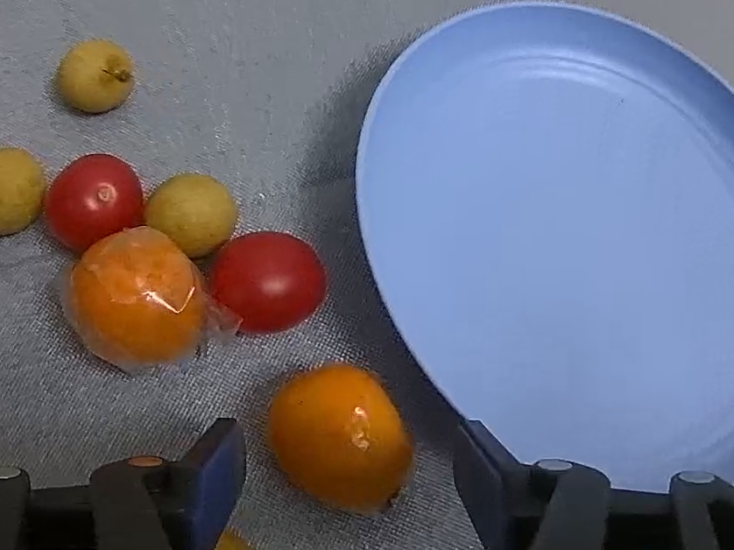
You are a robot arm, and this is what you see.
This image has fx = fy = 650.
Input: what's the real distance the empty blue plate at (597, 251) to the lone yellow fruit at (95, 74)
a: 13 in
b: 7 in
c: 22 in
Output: b
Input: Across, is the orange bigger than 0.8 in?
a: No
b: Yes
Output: b
